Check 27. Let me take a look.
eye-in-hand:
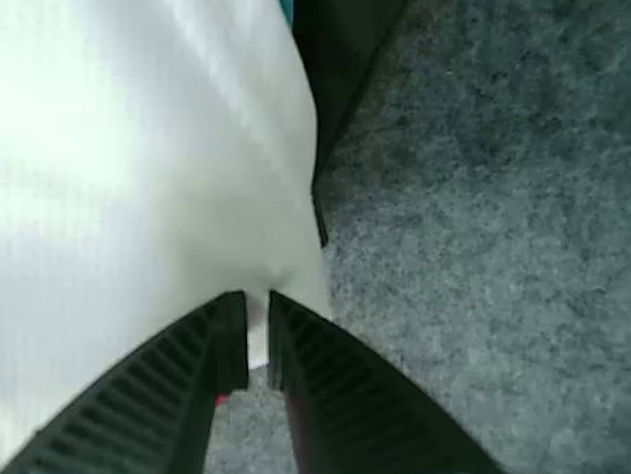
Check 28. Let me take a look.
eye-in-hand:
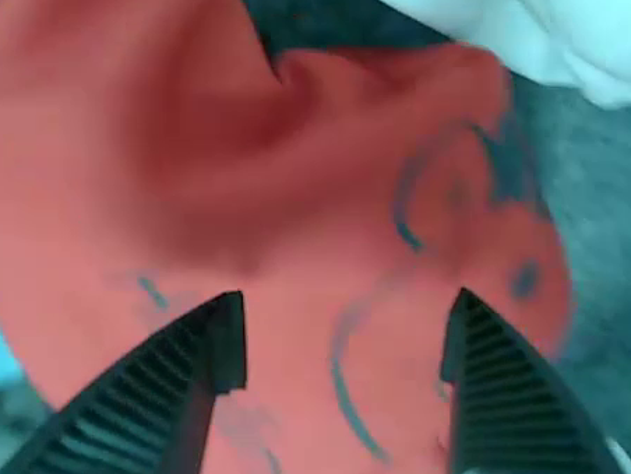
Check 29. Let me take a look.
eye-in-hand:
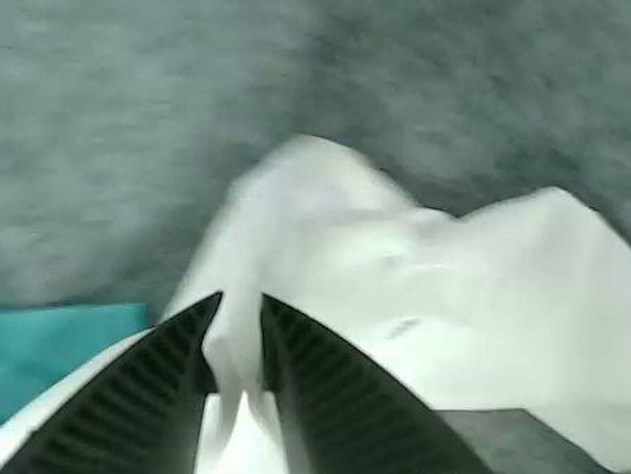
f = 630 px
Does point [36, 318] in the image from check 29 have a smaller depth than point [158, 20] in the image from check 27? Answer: No.
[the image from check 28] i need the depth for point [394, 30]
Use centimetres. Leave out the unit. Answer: 18.0
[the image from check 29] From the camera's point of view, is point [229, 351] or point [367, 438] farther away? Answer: point [229, 351]
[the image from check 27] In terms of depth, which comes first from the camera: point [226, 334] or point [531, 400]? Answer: point [226, 334]
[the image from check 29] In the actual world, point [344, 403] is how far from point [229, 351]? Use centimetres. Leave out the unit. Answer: 2.9
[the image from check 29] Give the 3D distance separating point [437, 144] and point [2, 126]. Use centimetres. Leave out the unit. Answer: 17.0
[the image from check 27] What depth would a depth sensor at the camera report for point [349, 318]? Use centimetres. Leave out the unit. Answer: 16.3
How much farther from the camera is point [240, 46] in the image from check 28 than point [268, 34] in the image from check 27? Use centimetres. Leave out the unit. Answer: 5.6
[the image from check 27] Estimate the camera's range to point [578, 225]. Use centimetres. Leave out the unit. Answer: 15.5
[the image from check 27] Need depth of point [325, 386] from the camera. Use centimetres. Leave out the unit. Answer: 9.9
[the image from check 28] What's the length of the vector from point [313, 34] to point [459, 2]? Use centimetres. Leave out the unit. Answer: 4.2
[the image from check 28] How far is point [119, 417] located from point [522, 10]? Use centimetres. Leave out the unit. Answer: 15.2
